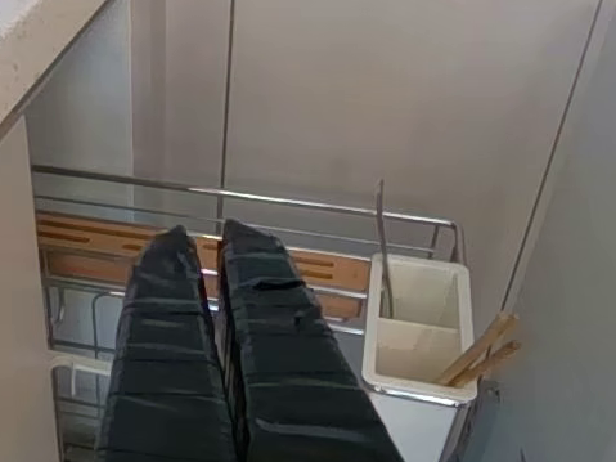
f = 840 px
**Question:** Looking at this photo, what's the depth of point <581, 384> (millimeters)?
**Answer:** It's roughly 656 millimeters from the lens.

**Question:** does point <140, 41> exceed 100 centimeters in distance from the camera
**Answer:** no

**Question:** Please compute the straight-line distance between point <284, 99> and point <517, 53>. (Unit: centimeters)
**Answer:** I'd say 21 centimeters.

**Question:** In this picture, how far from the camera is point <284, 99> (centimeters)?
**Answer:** I'd estimate 85 centimeters.

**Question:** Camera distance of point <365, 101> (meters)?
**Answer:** Close to 0.84 meters.

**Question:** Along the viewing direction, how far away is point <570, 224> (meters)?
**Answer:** Roughly 0.78 meters.

